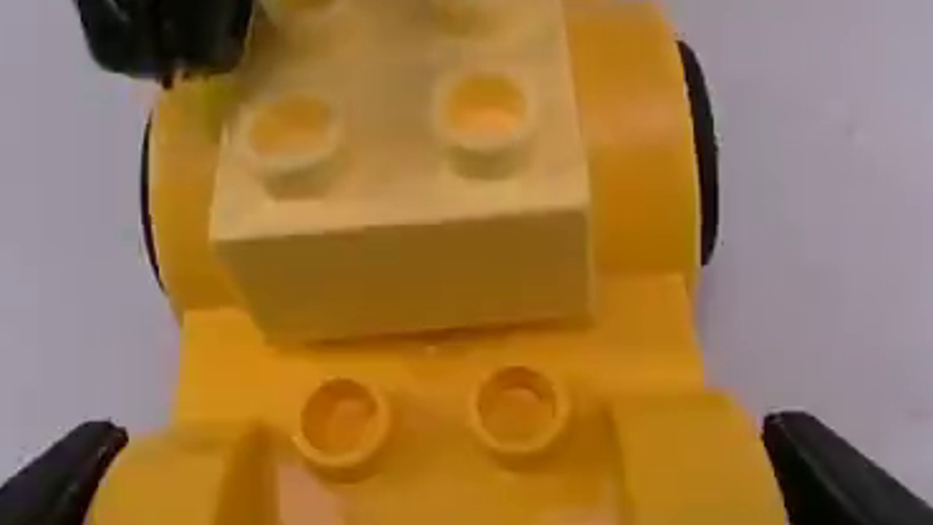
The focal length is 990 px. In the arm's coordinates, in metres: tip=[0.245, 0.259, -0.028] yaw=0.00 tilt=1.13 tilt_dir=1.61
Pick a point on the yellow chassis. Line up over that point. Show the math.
Yellow chassis: pixel (445, 372)
Going straight down, the gripper lands at: (451, 477)
Error right in the image ≈ 0.000 m
Error up in the image ≈ 0.008 m
Image right, in the arm's axes = (cos(yaw), sin(yaw)) = (cos(0.00), sin(0.00)) = (1.000, 0.000)
Image up, in the arm's axes = (-sin(yaw), cos(yaw)) = (0.000, 1.000)
Move = error right × image right + error up × image up = 0.000 × (1.000, 0.000) + 0.008 × (0.000, 1.000) = (0.000, 0.008) m
New position = tip + move = (0.245, 0.259) + (0.000, 0.008) = (0.245, 0.267) m
Length of the move = √(0.000² + 0.008²) = 0.008 m
Lined up to begin with (within 0.02 m)? 0.008 < 0.02, so yes
